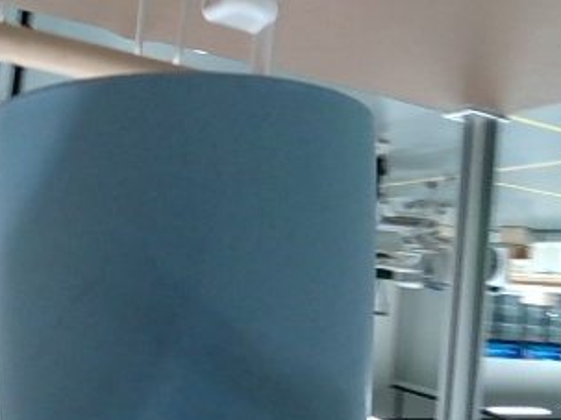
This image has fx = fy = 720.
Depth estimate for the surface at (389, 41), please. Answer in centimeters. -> around 72.3 cm
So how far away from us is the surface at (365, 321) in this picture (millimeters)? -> around 125 mm
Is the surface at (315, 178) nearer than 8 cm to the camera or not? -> no
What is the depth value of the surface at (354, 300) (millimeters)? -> around 121 mm
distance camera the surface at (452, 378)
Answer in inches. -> around 40.0 in
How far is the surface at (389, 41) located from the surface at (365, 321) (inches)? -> around 24.9 in
